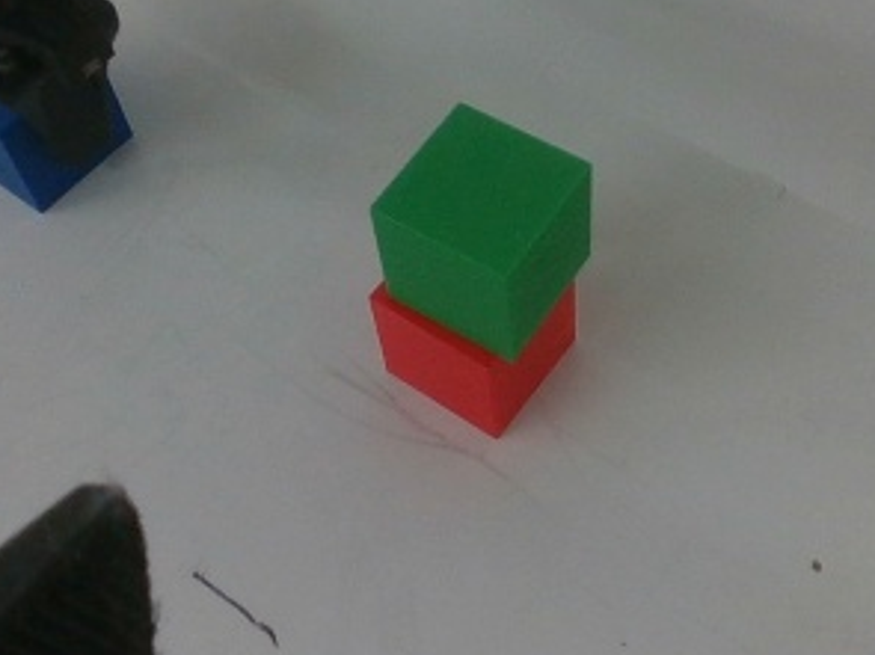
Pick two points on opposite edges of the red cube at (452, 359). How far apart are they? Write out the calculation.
Real span ≈ 6.3 cm
Endpoints: (383, 359), (558, 361)
Span in the image = sqrt((558 - 383)^2 + (361 - 359)^2) = 175 px
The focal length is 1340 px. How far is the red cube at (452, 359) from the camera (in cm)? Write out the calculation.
Depth = focal length * real span / span in the image = 1340 * 6.3 / 175 = 48.2 cm
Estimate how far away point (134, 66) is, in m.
0.59
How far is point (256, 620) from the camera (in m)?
0.44
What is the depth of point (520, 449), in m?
0.47
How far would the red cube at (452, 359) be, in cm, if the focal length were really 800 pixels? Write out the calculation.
Depth = focal length * real span / span in the image = 800 * 6.3 / 175 = 28.8 cm
